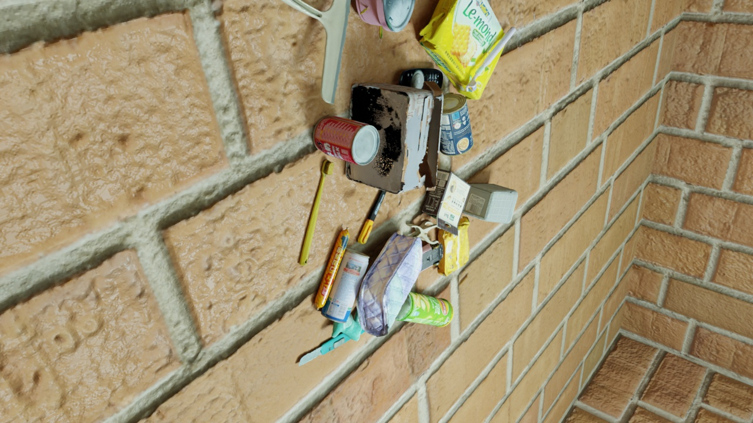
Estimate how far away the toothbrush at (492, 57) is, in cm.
109.8
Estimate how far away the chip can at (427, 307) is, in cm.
125.6
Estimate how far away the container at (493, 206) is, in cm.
135.3
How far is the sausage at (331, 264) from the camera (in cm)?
100.7
